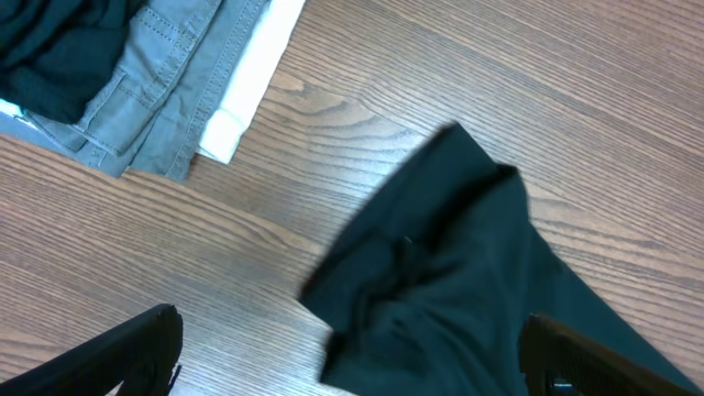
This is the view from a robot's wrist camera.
> Find the distance between point (386, 178) and the camera. Roughly is fine. Answer in a sentence.
Point (386, 178) sits 318 millimeters from the camera.
> closest to cam between point (184, 154) and point (447, 364)? Answer in a sentence.
Checking point (184, 154) against point (447, 364), the one with less depth is point (184, 154).
> Give me the range from the camera to point (589, 65). Roughly is fine. Answer in a sentence.
Seen from the camera, point (589, 65) lies at a depth of 334 millimeters.
> What's the range from the camera to point (685, 67)? Roughly is fine. Answer in a sentence.
The z-distance from the camera to point (685, 67) is 343 millimeters.
> Checking: how far is point (597, 290) from my camera right now? Roughly is fine. Answer in a sentence.
The range from the camera to point (597, 290) is 340 millimeters.
